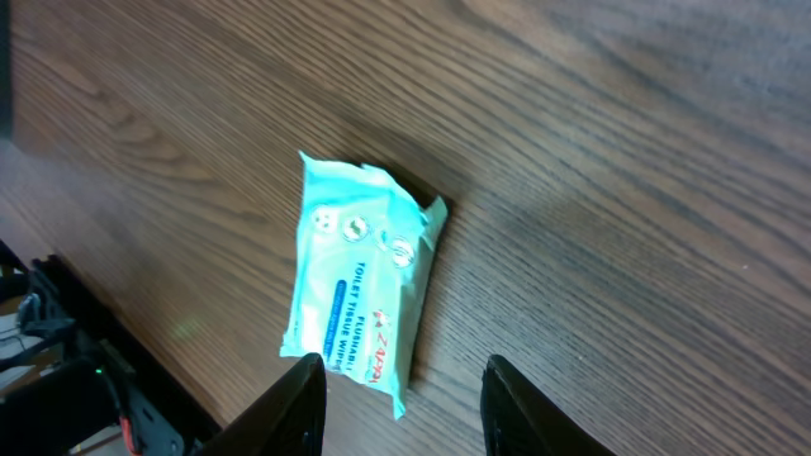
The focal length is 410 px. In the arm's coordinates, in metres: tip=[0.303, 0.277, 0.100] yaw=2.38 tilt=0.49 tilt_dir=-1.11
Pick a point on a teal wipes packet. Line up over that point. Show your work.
Teal wipes packet: pixel (368, 234)
Going straight down, the gripper lands at: (508, 248)
Error right in the picture ~ -0.059 m
Error up in the picture ~ 0.005 m
Picture right, in the arm's axes = (cos(yaw), sin(yaw)) = (cos(2.38), sin(2.38)) = (-0.724, 0.690)
Picture up, in the arm's axes = (-sin(yaw), cos(yaw)) = (-0.690, -0.724)
Move = error right * picture right + error up * picture up = -0.059 * (-0.724, 0.690) + 0.005 * (-0.690, -0.724) = (0.039, -0.044) m
Goal = tip + move = (0.303, 0.277) + (0.039, -0.044) = (0.342, 0.233) m
Distance to move = sqrt(0.039**2 + (-0.044)**2) = 0.059 m
Lined up to begin with (within 0.02 m)? 0.059 >= 0.02, so no
